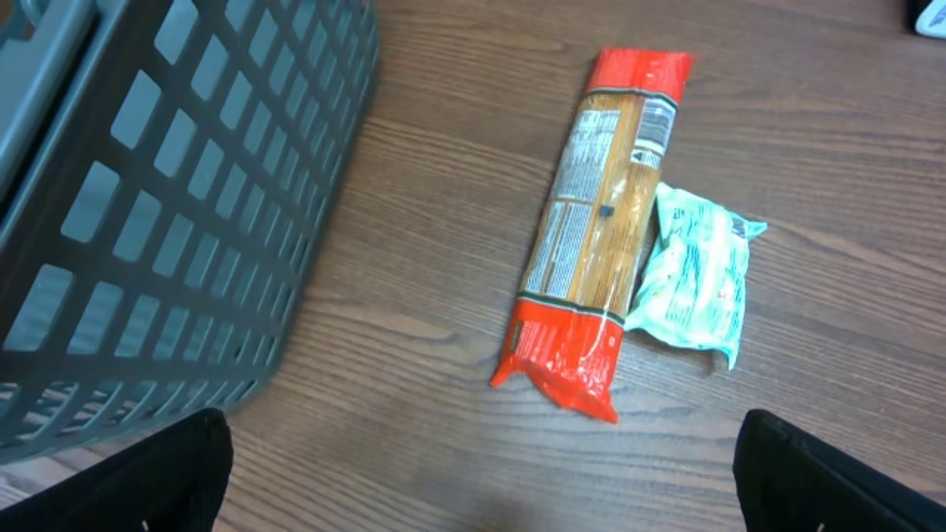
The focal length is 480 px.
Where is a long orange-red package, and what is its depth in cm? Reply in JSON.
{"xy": [566, 324], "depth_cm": 32.9}
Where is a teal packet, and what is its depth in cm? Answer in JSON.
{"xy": [688, 309], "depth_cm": 33.4}
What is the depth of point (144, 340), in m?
0.196
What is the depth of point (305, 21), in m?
0.263
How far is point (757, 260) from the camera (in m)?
0.371
